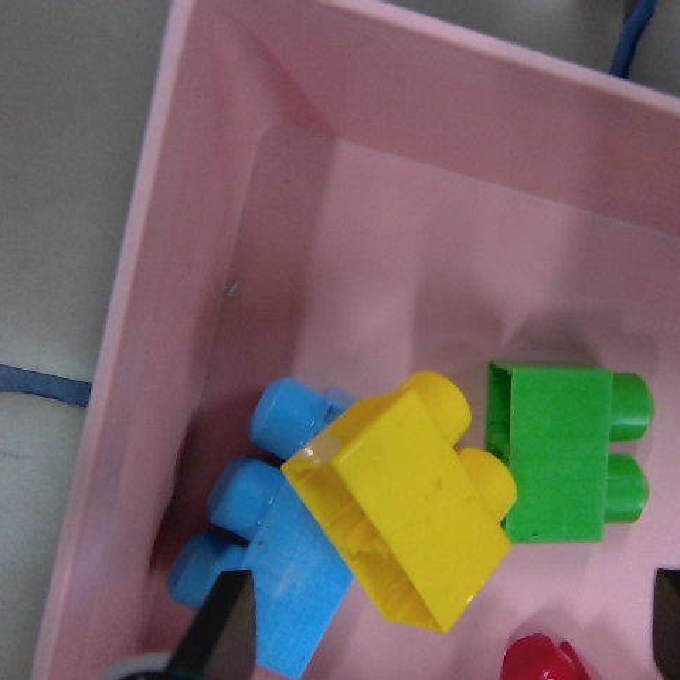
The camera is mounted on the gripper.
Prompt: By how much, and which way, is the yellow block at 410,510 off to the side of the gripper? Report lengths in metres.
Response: Left: 0.012 m

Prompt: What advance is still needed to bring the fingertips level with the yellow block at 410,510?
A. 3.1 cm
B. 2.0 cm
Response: B

